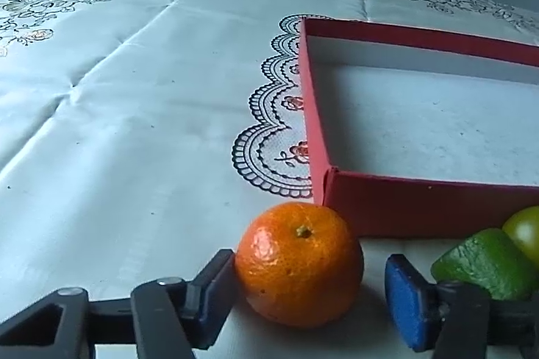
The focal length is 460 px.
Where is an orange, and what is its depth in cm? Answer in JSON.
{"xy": [299, 263], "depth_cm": 13.1}
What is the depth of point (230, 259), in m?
0.140
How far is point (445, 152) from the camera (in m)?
0.251
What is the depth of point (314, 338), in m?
0.146
